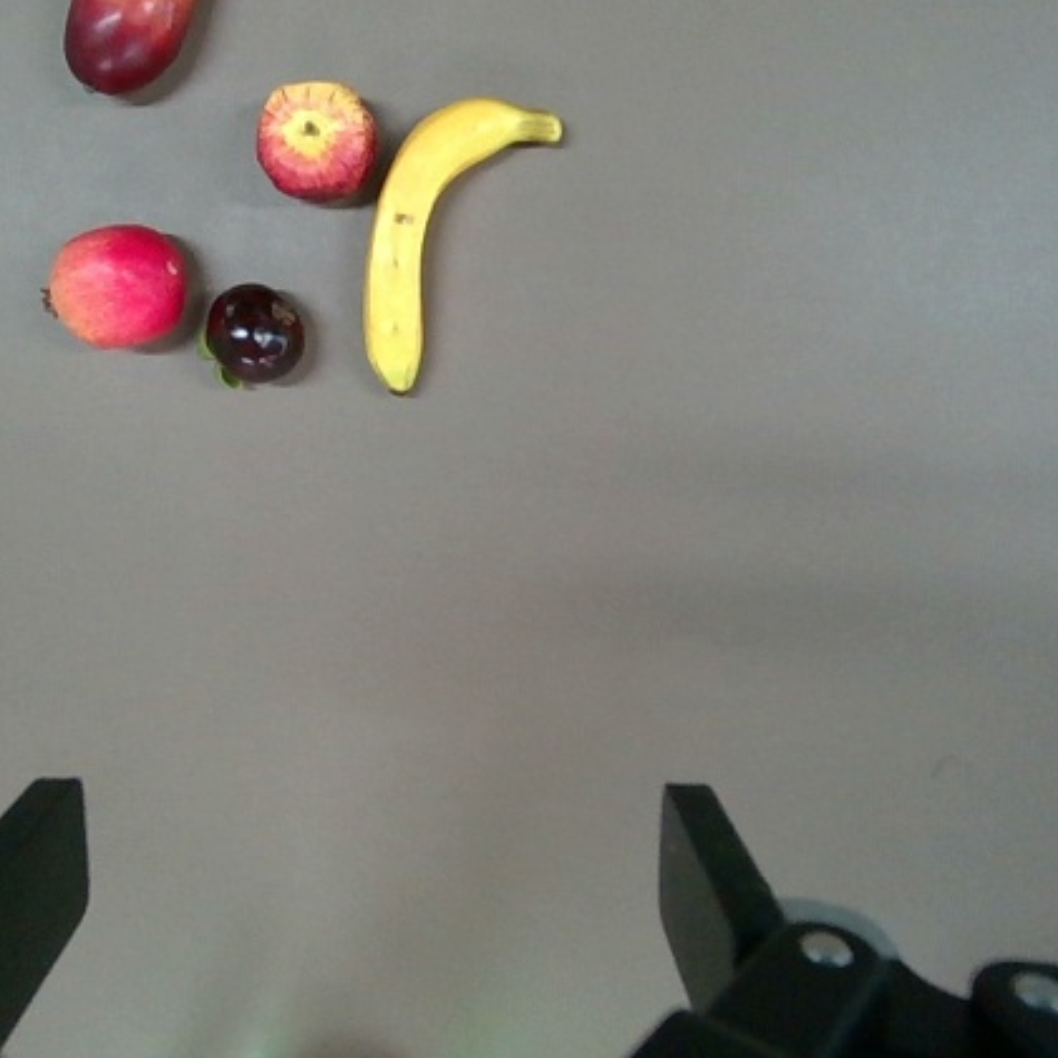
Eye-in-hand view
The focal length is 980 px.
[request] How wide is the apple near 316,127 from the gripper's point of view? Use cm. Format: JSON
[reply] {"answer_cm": 6.7}
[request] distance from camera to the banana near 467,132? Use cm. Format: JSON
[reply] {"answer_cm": 57.4}
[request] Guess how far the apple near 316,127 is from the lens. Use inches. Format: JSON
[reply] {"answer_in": 21.7}
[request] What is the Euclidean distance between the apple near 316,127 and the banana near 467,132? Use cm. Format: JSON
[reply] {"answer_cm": 8.9}
